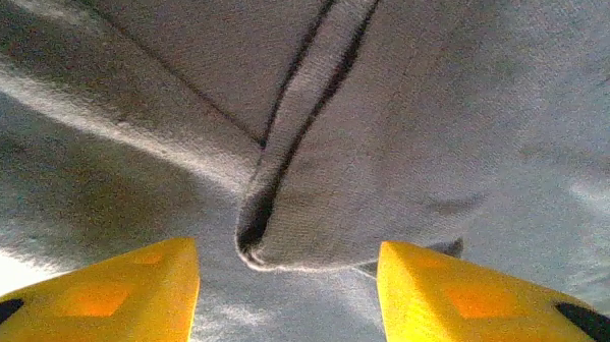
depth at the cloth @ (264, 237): 12 cm.
